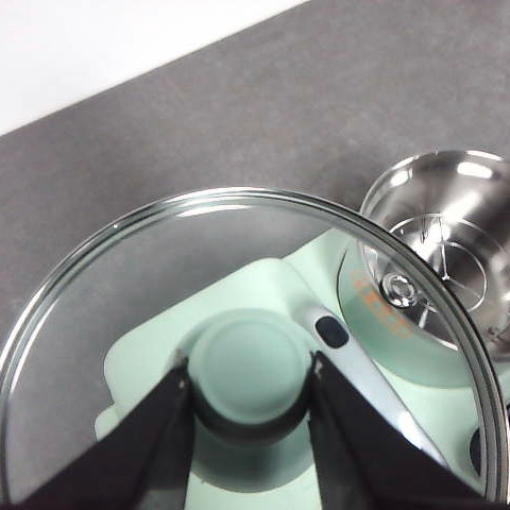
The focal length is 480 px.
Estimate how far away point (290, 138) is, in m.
0.55
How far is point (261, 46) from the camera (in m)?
0.61
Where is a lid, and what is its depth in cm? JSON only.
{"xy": [88, 351], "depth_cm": 43.4}
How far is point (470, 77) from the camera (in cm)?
59.0
